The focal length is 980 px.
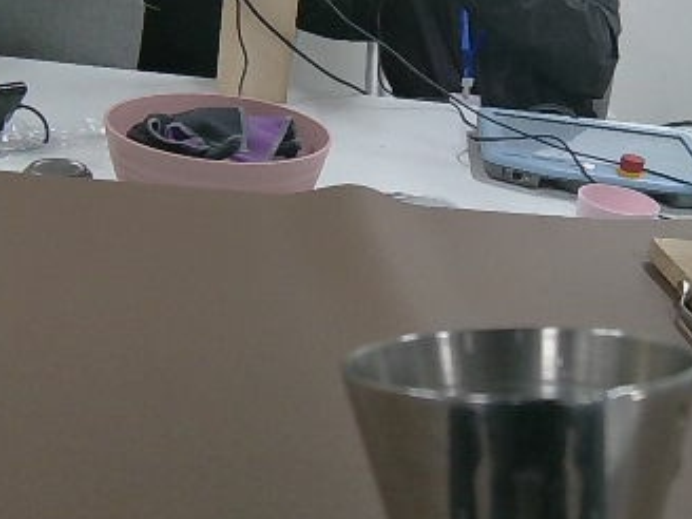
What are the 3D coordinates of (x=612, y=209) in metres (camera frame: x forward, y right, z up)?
(0.904, 0.251, 0.046)

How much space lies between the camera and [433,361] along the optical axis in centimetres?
14.6

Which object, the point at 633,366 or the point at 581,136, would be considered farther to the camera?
the point at 581,136

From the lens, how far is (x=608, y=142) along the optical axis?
1.245 metres

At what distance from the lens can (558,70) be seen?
142.0cm

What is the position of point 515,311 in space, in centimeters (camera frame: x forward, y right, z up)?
(60.1, 10.5, -3.2)

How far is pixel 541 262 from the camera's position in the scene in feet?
2.212

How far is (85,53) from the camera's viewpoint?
4.554ft

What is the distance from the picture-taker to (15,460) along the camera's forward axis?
1.390 feet

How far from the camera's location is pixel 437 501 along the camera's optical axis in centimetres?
12.2

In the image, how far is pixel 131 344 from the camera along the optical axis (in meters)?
0.516

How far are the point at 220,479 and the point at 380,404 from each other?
0.315m

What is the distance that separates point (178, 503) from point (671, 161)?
37.25 inches

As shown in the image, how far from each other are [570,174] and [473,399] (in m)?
1.033

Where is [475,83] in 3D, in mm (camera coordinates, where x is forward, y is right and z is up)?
(1485, 199, 271)

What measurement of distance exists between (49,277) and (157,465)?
181mm

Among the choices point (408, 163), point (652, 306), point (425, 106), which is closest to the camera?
point (652, 306)

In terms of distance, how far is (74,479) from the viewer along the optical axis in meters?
0.416

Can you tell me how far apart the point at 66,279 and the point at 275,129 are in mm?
377

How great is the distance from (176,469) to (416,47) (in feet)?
3.751

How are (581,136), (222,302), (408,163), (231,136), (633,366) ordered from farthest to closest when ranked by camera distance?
1. (581,136)
2. (408,163)
3. (231,136)
4. (222,302)
5. (633,366)

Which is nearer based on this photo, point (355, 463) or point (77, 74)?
point (355, 463)

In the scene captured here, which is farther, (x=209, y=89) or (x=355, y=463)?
(x=209, y=89)
